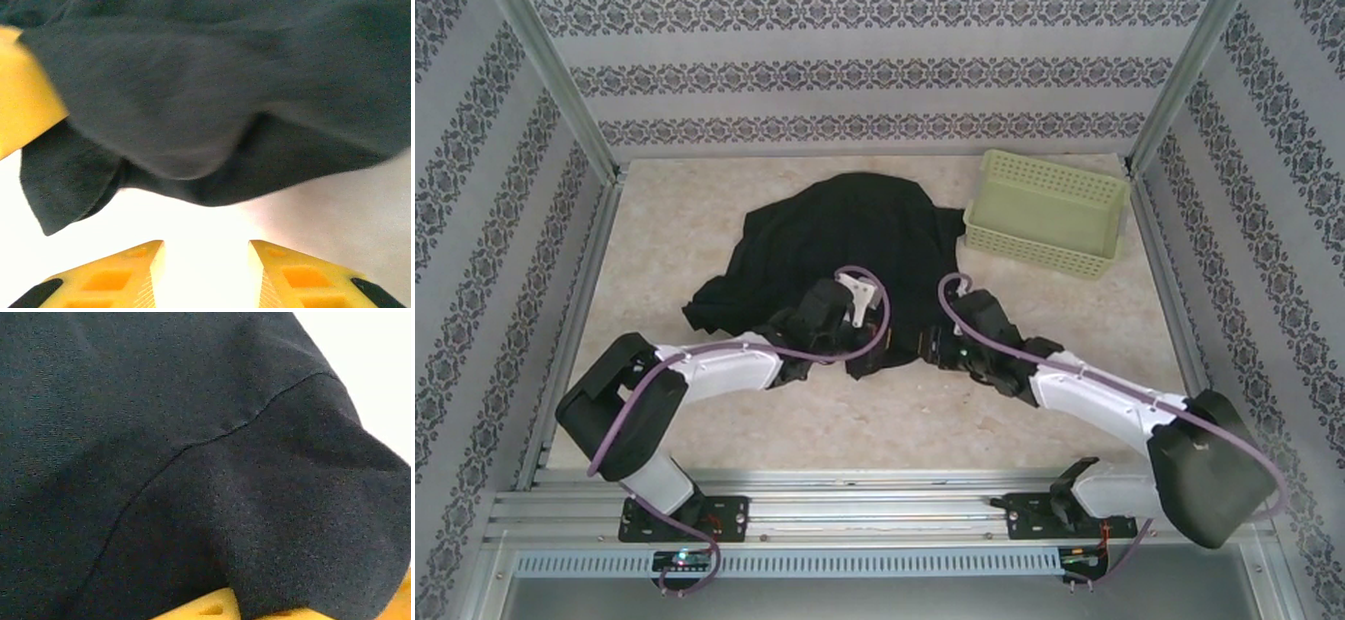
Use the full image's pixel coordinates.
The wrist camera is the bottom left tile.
From where the picture was taken, the black t-shirt at (x=102, y=398) is about 13.0 centimeters away.
From where the picture was taken, the surface at (x=215, y=535) is about 8.8 centimeters away.
From where the picture was taken, the surface at (x=404, y=342) is about 31.2 centimeters away.
From where the picture was taken, the surface at (x=284, y=440) is about 11.7 centimeters away.
From where the picture was taken, the surface at (x=380, y=413) is about 27.1 centimeters away.
From where the picture was taken, the surface at (x=126, y=578) is about 10.5 centimeters away.
The surface at (x=380, y=413) and the black t-shirt at (x=102, y=398) are 20.8 centimeters apart.
The additional distance from the camera to the surface at (x=74, y=554), beyond the surface at (x=251, y=571), is 3.1 centimeters.
